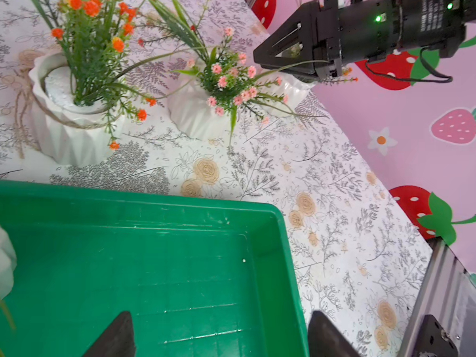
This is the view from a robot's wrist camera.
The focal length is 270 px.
Horizontal alignment with the orange-flowered pot at column 66, row 136 requires moving which way, left or right? Answer in a sentence.
To reach the orange-flowered pot at column 66, row 136, the hand has to go left.

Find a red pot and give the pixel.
I don't see the red pot anywhere in the frame.

